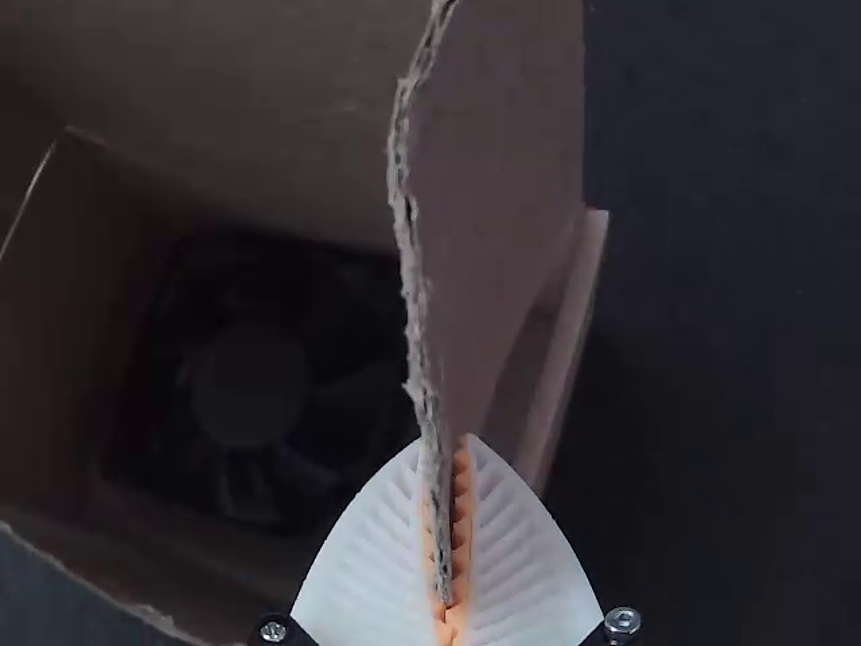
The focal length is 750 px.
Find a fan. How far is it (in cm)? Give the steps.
Pixel: (264, 403)
Opposite edges: (239, 522), (314, 245)
Size in the image = sqrt((314 - 239)**2 + (522 - 245)**2) = 287 px
Actual size ~ 10.2 cm
Depth = focal length * actual size / size in the image = 750 * 10.2 / 287 = 26.7 cm
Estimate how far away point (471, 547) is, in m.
0.116
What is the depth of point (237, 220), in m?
0.251
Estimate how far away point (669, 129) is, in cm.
25.3
